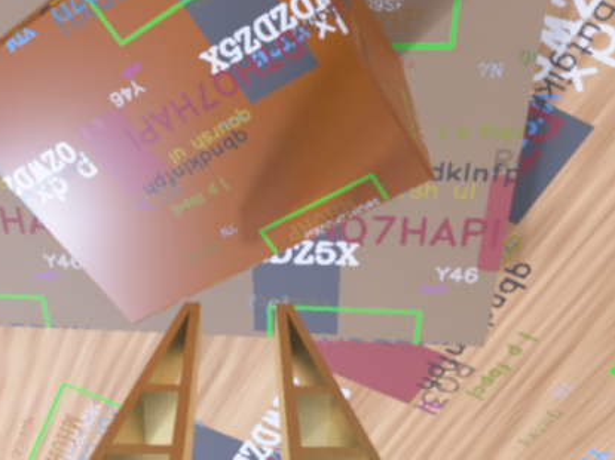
- How far should the end effector advance along its axis to be level with the book @ <355, 270>? Round it.
- Approximately 0.08 m
- Which one, up or down in the camera frame, makes the tool point straight at the box @ <195, 109>?
- Up
- Compute the displacement from the fingertips to the surface at <334, 327> in the end-effector frame. Round it.
- 0.03 m right, 0.06 m down, 0.08 m forward
- Determine whether the surface at <88, 248> is within 0.048 m of the end-effector fingertips. True or false?
- True
- Would you say the book @ <355, 270> is left or right of the gripper?
- Right
